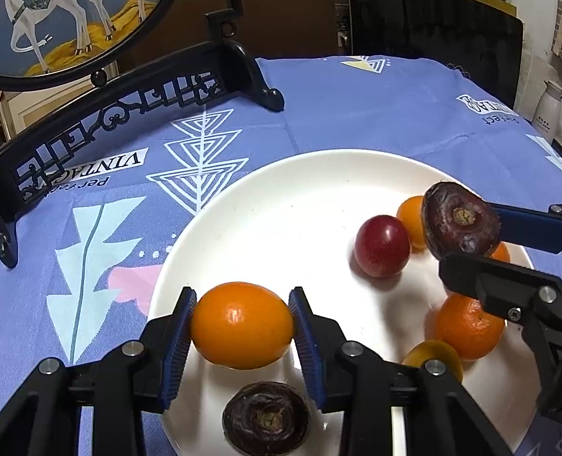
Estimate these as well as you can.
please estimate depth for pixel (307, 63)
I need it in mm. around 452mm
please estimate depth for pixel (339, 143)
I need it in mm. around 289mm
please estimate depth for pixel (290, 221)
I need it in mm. around 206mm
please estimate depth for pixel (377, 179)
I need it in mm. around 217mm
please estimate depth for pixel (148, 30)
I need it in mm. around 234mm
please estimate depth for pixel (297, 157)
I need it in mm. around 212mm
